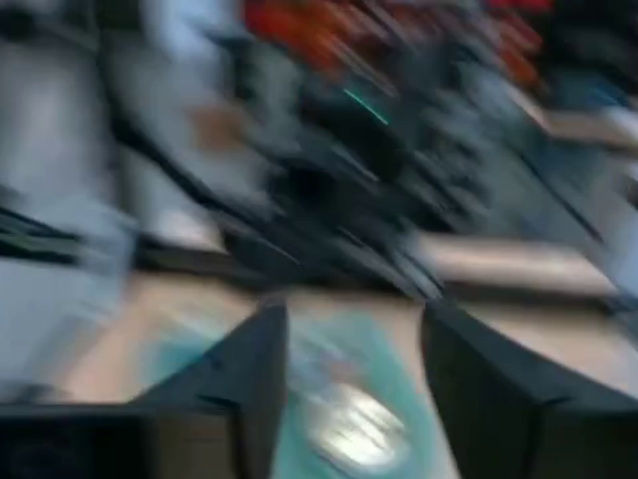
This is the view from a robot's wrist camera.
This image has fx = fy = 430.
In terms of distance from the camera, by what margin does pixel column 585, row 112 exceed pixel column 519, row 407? 70.4 inches.
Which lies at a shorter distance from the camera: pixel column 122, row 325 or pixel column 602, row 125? Pixel column 122, row 325.
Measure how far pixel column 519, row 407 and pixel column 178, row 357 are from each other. 17.5 inches.
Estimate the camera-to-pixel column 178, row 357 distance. 18.1 inches.
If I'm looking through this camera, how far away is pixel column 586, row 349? 21.7 inches.
